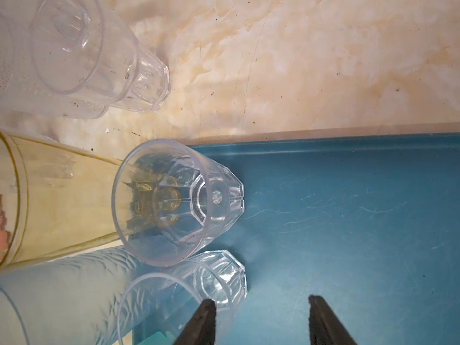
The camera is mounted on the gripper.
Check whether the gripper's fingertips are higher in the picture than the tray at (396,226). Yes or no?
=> no
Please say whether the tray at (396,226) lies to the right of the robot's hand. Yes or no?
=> yes
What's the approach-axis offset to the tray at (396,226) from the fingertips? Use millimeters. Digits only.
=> 102
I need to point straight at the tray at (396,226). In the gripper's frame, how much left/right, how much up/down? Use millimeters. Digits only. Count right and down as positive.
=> 121, 25
